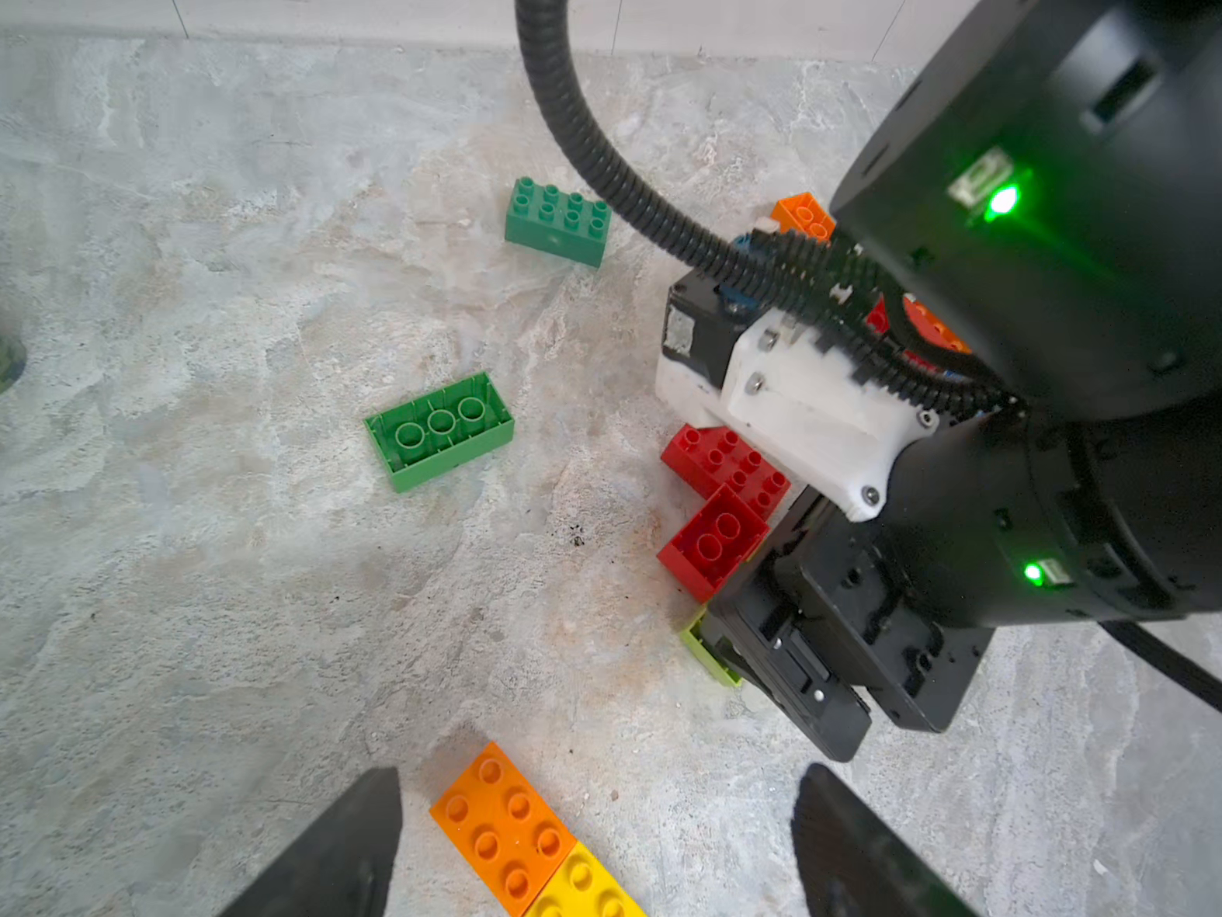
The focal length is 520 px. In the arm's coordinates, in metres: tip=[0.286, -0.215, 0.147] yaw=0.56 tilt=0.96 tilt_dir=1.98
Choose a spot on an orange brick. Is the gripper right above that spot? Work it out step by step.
Orange brick: pixel (512, 838)
Spot straight below the gripper: (530, 778)
Error right in the picture ≈ -0.006 m
Error up in the picture ≈ -0.019 m
Picture right, in the arm's axes = (cos(yaw), sin(yaw)) = (cos(0.56), sin(0.56)) = (0.847, 0.531)
Picture up, in the arm's axes = (-sin(yaw), cos(yaw)) = (-0.531, 0.847)
Move = error right · picture right + error up · picture up = -0.006 · (0.847, 0.531) + (-0.019) · (-0.531, 0.847) = (0.005, -0.019) m
New position = tip + move = (0.286, -0.215) + (0.005, -0.019) = (0.291, -0.234) m
Distance to move = √(0.005² + (-0.019)²) = 0.01965 m
Lined up (within 0.02 m)? 0.01965 < 0.02, so yes
